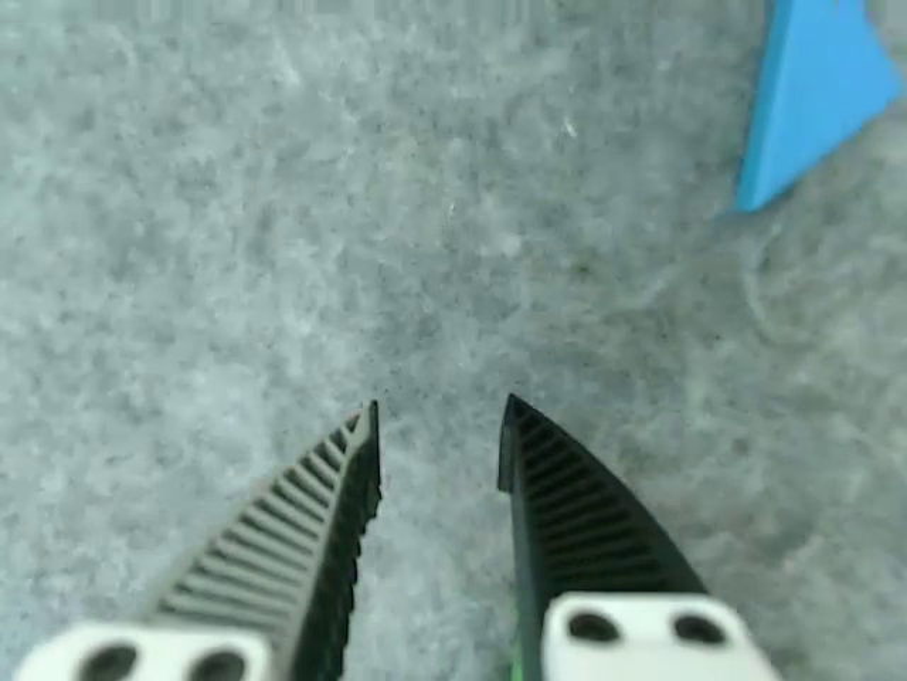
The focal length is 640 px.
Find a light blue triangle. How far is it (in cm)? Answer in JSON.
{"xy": [815, 100], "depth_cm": 11.6}
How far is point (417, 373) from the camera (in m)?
0.13
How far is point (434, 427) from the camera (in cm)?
13.7
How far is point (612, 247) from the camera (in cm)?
12.9
